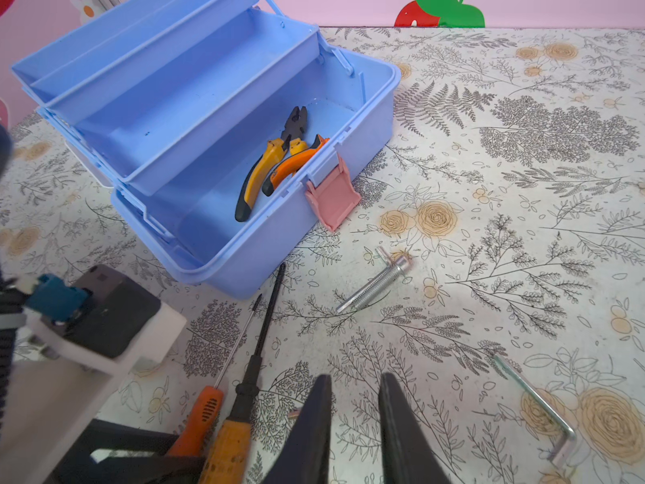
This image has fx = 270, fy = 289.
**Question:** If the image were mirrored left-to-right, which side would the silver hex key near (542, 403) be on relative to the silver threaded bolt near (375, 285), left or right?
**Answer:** left

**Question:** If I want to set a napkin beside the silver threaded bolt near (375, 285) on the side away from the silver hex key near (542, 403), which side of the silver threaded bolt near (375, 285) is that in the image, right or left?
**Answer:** left

